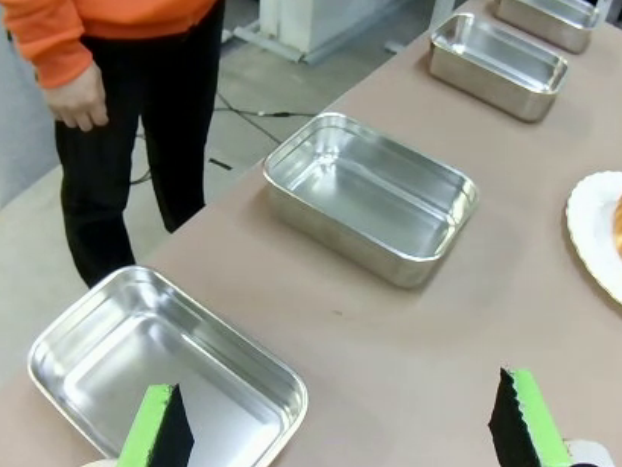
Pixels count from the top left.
Input: Pixel column 390, row 34 is how far from pixel column 463, row 416, in inches?
Output: Just about 90.4 in.
Input: Relative to the camera, is pixel column 463, row 416 farther off than pixel column 315, row 85? (yes/no)
Output: No.
Input: Could you estimate how much farther pixel column 390, row 34 is from the camera than pixel column 341, row 304, in inches?
Output: 77.1 in more distance.
Input: camera to pixel column 32, row 318 distance pls
I need it in inches.
Output: Approximately 52.6 in.
Input: Please give distance of pixel column 32, row 318 from pixel column 606, row 423. I need it in inches.
Output: Estimated: 53.7 in.
Input: Depth of pixel column 520, row 350 from the viewer, in inches?
Output: About 18.0 in from the camera.
